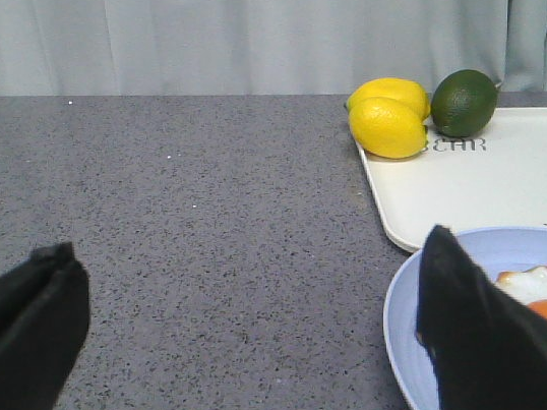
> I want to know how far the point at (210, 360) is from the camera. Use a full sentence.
The distance between the lens and the point at (210, 360) is 0.314 metres.
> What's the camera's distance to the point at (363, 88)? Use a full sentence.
The distance between the lens and the point at (363, 88) is 0.554 metres.
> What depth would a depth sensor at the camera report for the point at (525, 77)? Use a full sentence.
Judging by eye, the point at (525, 77) is 0.680 metres from the camera.
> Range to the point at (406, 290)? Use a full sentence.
The z-distance from the camera to the point at (406, 290) is 0.331 metres.
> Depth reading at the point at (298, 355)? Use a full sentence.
From the lens, the point at (298, 355) is about 0.317 metres away.
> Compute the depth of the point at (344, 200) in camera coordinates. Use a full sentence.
Measured from the camera, the point at (344, 200) is 0.461 metres away.
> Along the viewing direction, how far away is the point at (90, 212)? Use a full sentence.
In camera coordinates, the point at (90, 212) has a depth of 0.451 metres.
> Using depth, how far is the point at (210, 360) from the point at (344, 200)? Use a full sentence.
In the real scene, the point at (210, 360) and the point at (344, 200) are separated by 0.206 metres, point to point.
